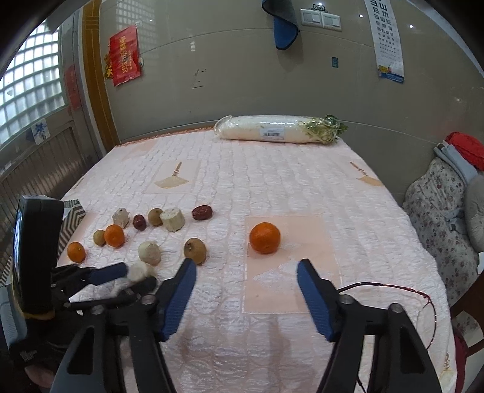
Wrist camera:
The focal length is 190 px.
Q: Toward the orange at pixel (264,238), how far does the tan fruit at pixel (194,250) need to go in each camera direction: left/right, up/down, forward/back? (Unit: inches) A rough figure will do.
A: 3 inches right, 1 inch up, 0 inches back
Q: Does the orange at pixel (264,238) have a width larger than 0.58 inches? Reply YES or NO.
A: YES
